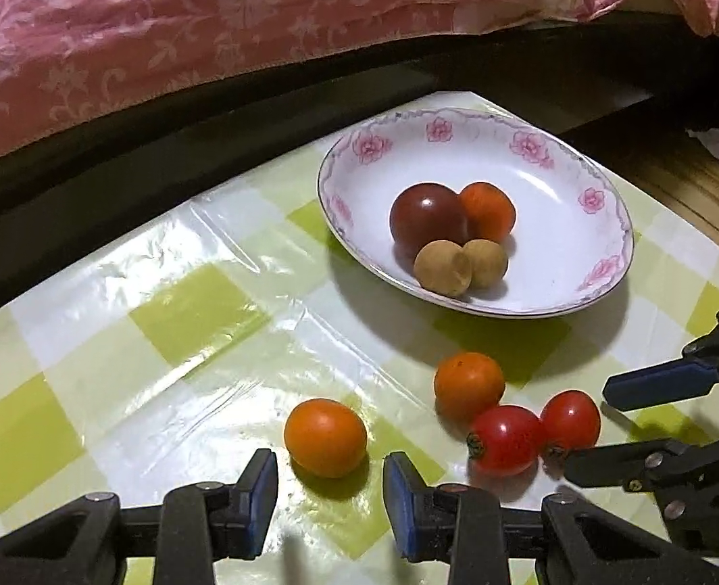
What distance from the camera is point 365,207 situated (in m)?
0.296

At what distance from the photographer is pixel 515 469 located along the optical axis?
0.190 m

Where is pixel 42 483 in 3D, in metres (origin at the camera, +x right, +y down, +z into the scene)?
(-0.142, 0.083, 0.181)

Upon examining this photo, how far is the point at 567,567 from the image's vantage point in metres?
0.066

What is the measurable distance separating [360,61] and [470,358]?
0.828ft

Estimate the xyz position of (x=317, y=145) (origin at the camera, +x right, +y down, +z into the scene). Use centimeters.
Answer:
(-2.9, -10.6, 35.1)

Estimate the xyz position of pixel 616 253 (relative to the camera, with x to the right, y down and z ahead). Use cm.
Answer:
(14.5, -2.5, 25.8)

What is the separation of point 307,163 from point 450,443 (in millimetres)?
214

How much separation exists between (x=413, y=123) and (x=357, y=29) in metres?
0.089

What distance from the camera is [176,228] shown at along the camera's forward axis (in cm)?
28.9

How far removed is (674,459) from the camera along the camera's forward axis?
13.6cm

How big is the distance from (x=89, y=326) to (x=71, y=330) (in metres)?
0.011

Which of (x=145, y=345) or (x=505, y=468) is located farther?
(x=145, y=345)

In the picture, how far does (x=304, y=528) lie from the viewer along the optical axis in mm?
183

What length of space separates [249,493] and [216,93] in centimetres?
26.7

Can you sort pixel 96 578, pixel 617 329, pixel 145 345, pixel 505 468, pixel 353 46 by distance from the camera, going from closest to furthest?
pixel 96 578
pixel 505 468
pixel 145 345
pixel 617 329
pixel 353 46

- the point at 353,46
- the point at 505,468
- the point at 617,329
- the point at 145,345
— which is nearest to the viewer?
the point at 505,468

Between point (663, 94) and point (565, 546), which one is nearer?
point (565, 546)

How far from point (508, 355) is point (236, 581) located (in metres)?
0.166

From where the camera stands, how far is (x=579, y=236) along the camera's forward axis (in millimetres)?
291

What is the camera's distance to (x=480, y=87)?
0.453 meters

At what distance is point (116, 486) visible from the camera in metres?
0.186

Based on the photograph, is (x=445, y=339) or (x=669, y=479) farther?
(x=445, y=339)
